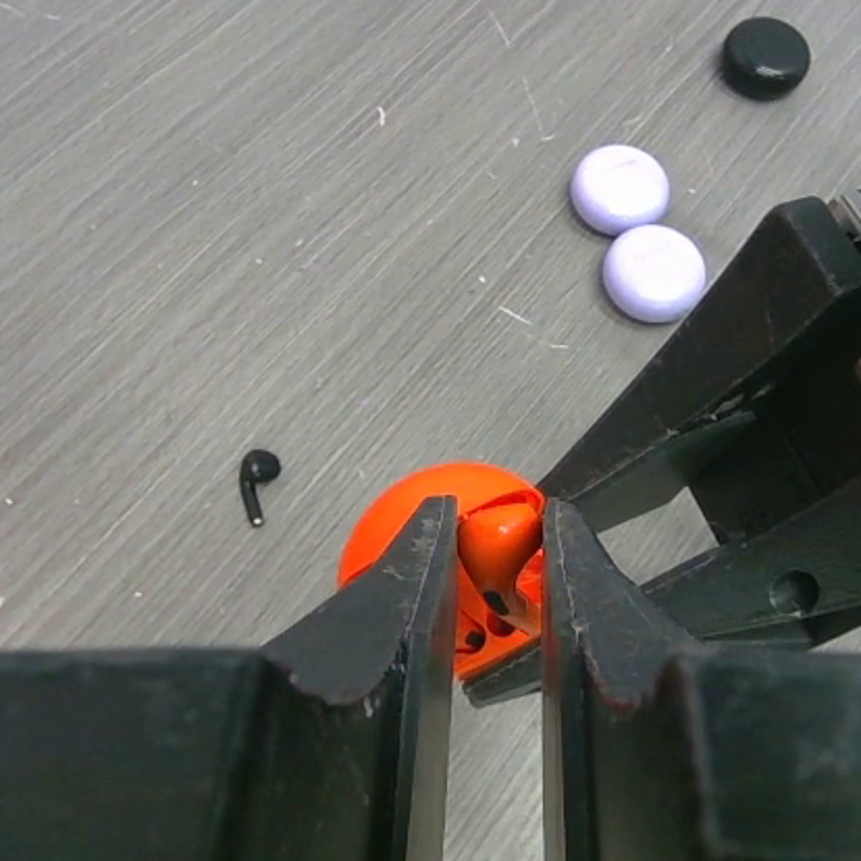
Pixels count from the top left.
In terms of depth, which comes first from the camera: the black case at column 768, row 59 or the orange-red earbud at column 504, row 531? The orange-red earbud.
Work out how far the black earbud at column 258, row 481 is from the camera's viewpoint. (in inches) Approximately 13.6 in.
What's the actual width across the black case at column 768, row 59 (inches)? Approximately 1.9 in.
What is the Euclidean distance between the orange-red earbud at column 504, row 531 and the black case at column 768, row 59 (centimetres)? Approximately 38.7 cm.
